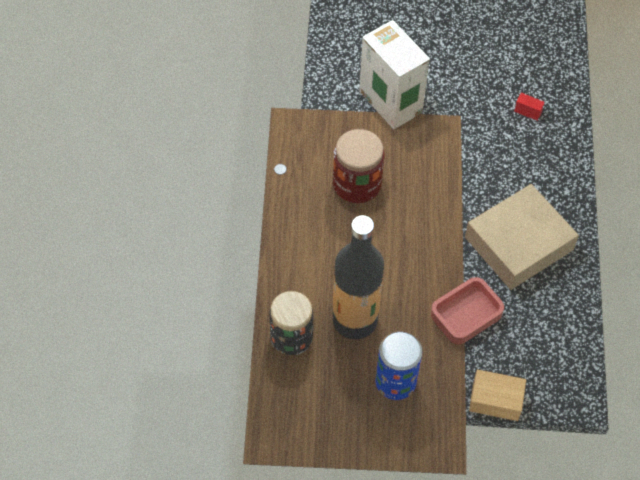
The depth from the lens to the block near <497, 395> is one hundred ninety-eight centimetres.
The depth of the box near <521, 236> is two hundred twelve centimetres.
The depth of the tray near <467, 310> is two hundred ten centimetres.
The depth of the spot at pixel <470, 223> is two hundred thirteen centimetres.
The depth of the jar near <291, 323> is one hundred ninety-seven centimetres.
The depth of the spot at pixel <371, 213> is two hundred twenty centimetres.
